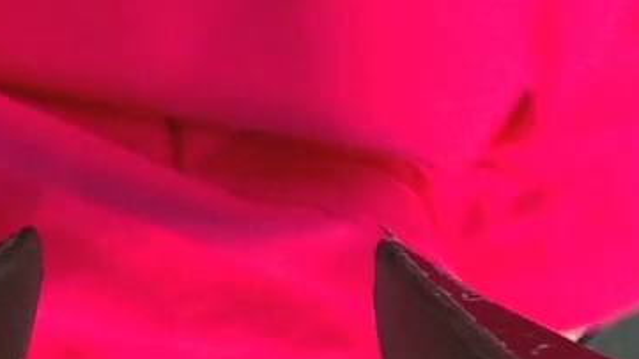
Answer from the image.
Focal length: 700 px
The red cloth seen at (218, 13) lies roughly 0.05 metres from the fingertips.
